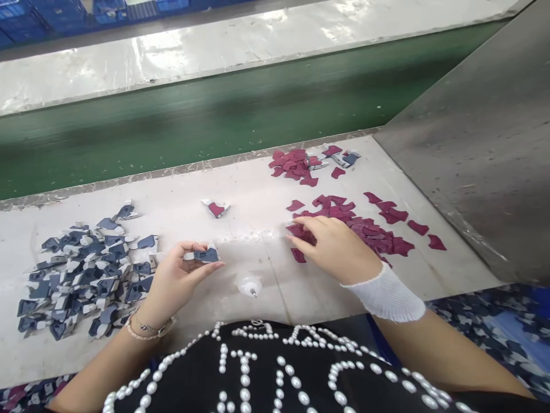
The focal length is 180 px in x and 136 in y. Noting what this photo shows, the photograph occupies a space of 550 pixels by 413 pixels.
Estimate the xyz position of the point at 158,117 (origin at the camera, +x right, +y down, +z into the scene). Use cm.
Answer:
(-31.5, -33.1, 41.8)

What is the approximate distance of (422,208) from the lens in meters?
0.446

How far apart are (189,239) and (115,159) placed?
0.333 meters

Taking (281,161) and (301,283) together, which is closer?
(301,283)

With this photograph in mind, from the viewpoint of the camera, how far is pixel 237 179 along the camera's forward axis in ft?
1.255

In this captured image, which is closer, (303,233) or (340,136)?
(303,233)

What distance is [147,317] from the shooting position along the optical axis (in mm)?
195

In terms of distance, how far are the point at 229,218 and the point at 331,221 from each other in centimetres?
17.5

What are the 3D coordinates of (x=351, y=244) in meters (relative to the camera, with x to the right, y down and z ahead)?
(0.090, 0.063, 0.268)

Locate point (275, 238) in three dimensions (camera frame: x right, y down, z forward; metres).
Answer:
(-0.003, 0.079, 0.357)

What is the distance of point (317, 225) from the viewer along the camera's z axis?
0.297m

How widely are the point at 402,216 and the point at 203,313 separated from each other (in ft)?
1.417

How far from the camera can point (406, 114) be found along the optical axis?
1.335 ft

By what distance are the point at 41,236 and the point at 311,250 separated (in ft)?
1.734

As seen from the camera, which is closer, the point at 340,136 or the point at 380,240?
the point at 380,240

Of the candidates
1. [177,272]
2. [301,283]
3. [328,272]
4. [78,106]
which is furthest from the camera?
[78,106]

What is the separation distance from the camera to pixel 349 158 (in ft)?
1.444

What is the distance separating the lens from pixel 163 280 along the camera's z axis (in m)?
0.214

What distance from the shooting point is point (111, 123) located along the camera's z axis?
384 millimetres

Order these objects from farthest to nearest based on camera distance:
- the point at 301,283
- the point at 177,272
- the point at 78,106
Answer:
the point at 78,106 > the point at 301,283 > the point at 177,272

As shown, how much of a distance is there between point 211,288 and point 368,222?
0.329 metres

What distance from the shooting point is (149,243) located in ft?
0.939

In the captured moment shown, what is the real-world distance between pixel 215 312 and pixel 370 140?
56.5 centimetres
